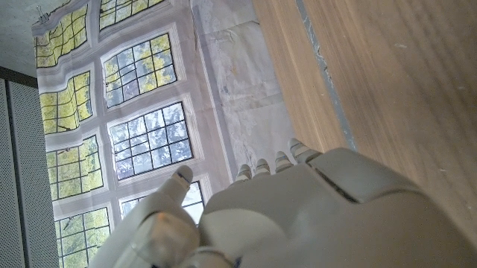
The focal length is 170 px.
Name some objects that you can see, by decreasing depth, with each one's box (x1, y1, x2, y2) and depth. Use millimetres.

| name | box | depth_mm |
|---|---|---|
| metal binder clip | [37, 5, 49, 24] | 749 |
| window print curtain | [32, 0, 230, 267] | 571 |

